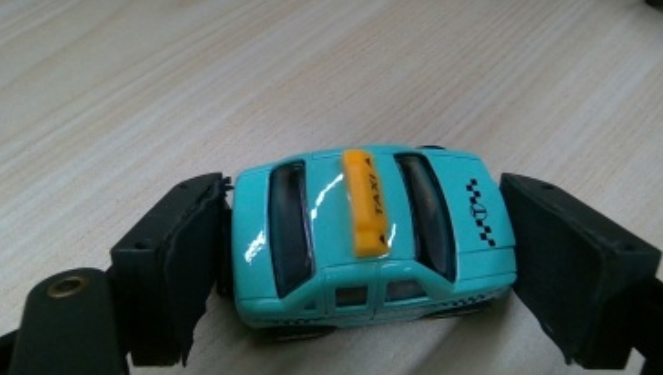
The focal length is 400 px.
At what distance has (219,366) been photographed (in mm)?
91

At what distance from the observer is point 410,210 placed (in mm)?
72

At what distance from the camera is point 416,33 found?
0.445 feet

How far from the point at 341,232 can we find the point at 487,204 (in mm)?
32

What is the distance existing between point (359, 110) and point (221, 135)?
0.043 meters

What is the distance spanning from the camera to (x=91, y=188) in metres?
0.111

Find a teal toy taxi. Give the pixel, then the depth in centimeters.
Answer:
[374, 235], 6.5 centimeters

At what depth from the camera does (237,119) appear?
121 millimetres

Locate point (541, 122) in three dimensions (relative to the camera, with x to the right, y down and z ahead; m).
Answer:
(0.064, -0.020, 0.121)

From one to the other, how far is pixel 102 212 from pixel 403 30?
0.366ft

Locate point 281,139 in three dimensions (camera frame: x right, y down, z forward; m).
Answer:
(-0.015, -0.014, 0.118)

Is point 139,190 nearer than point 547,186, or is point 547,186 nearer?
point 547,186

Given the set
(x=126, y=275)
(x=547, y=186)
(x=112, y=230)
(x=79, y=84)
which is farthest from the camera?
(x=79, y=84)

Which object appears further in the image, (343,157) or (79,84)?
(79,84)

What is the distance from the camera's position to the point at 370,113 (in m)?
0.122

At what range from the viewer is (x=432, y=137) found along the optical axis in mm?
118

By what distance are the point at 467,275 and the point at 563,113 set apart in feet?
0.260

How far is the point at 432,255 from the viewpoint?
0.072m
